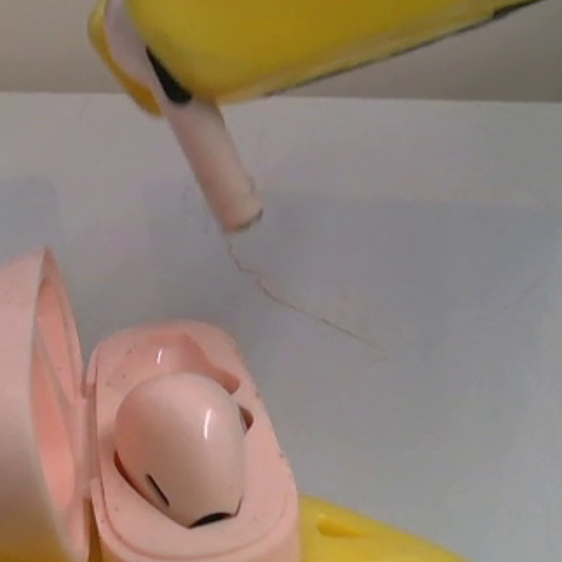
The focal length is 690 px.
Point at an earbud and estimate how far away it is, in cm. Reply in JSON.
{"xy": [178, 427], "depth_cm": 6.9}
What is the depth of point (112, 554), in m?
0.067
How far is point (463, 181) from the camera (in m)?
0.421
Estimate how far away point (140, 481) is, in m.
0.072
